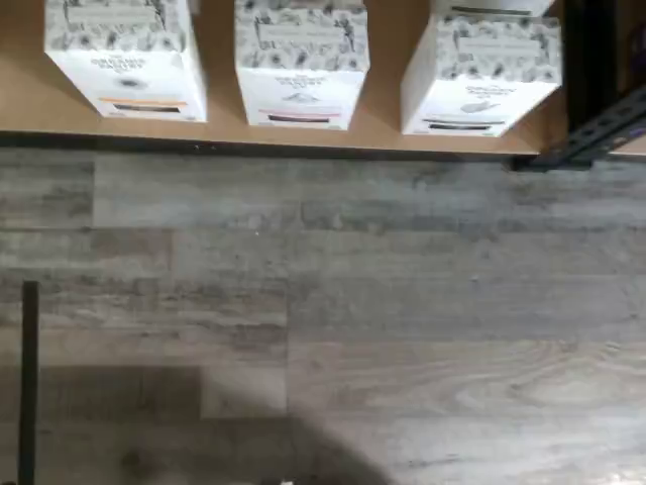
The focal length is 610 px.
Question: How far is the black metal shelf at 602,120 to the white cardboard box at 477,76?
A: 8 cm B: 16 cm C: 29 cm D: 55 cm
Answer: B

